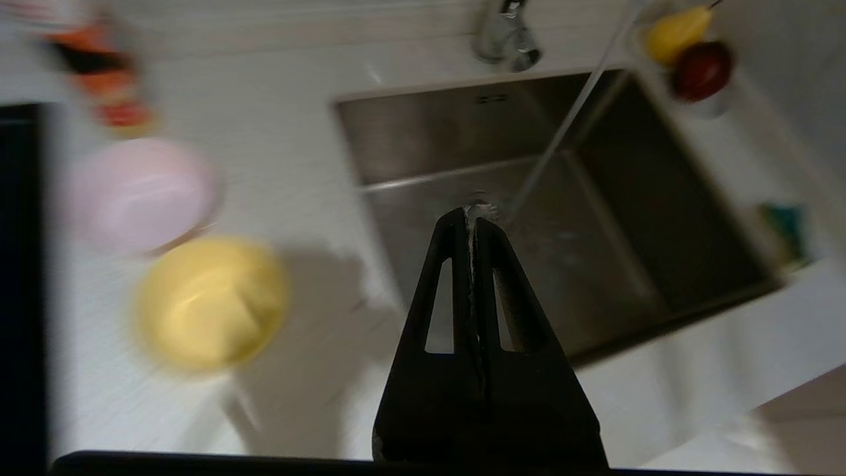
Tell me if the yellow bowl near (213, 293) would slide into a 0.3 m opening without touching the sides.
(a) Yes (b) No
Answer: a
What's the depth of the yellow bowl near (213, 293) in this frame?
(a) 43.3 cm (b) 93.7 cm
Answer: a
